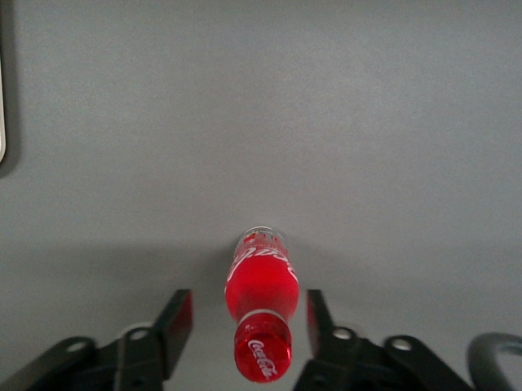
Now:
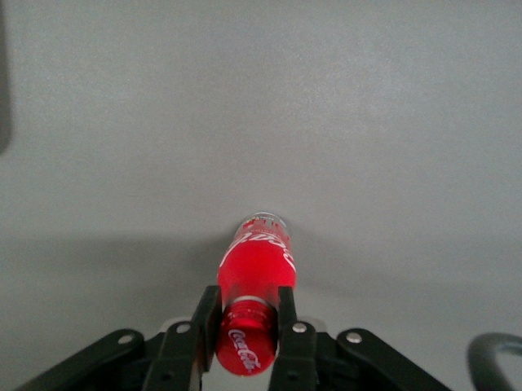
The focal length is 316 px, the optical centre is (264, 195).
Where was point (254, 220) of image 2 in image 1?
[254, 234]
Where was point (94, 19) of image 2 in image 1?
[99, 45]
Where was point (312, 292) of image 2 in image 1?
hidden
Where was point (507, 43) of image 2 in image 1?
[491, 64]
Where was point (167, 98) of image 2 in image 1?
[168, 119]
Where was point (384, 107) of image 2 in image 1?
[376, 124]
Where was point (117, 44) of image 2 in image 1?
[121, 68]
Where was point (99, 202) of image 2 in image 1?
[103, 217]
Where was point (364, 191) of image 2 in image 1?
[357, 205]
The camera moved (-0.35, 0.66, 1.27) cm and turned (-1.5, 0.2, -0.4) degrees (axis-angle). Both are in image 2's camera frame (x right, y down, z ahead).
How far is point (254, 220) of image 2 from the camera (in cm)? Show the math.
Same point in image 1: (254, 234)
Lens distortion: small
Without the rotation = (254, 234) rotated by (1.5, -0.2, 0.4) degrees = (253, 226)
Disparity in y = 226 − 220 = 6 px, too small to triangulate
Estimated depth ≈ 28.1 cm
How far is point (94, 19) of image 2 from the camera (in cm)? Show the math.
Same point in image 1: (99, 45)
Lens distortion: small
Without the rotation = (99, 45) rotated by (1.5, -0.2, 0.4) degrees = (97, 33)
Disparity in y = 33 − 19 = 14 px
Pixels from centre = 33 − 195 = -162 px
Depth = (focal length × move down − pixels from centre × move ahead) ÷ disparity = (316 × 0.66 − (-162) × 1.27) ÷ 14 = (208.56 − (-205.74)) ÷ 14 = 414.3 ÷ 14 = 29.6 cm
